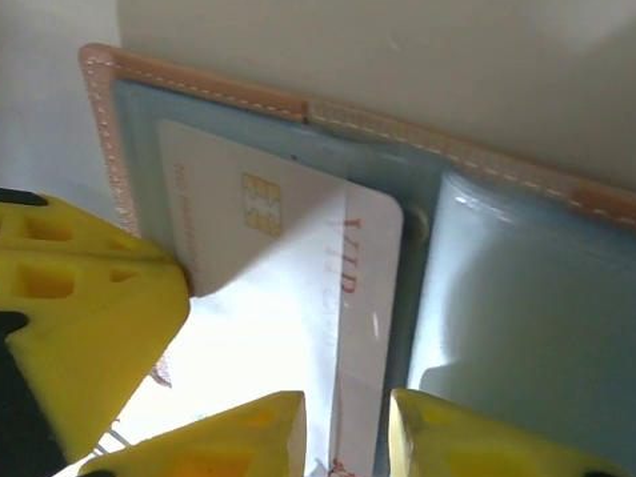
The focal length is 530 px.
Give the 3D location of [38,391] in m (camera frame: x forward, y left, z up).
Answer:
(0.094, 0.049, -0.027)

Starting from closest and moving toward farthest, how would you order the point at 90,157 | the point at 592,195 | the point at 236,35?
the point at 592,195
the point at 236,35
the point at 90,157

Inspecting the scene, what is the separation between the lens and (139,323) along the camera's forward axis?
0.361 feet

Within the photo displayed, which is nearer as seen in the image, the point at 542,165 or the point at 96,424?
the point at 542,165

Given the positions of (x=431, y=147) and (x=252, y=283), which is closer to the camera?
(x=431, y=147)

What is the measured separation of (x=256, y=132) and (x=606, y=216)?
60 millimetres

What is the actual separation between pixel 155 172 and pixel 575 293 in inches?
3.57

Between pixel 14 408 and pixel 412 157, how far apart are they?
8.1 cm

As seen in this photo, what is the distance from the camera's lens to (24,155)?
0.169 metres

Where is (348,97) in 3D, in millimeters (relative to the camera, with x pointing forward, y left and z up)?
(86, -5, 23)

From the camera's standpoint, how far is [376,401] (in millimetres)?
108

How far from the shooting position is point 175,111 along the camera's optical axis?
0.108 metres

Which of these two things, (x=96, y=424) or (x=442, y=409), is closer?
(x=442, y=409)

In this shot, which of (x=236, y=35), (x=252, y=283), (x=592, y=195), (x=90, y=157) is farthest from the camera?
(x=90, y=157)

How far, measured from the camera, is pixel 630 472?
80 millimetres

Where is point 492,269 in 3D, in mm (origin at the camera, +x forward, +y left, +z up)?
(78, -26, -5)

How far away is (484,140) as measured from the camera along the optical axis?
0.075 m

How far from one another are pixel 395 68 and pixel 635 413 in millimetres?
63

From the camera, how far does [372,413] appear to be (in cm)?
11.1

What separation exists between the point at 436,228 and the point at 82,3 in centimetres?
9.3

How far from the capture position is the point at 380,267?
9.2 cm

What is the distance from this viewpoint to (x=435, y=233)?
0.273 feet

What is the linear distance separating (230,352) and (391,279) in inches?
2.35
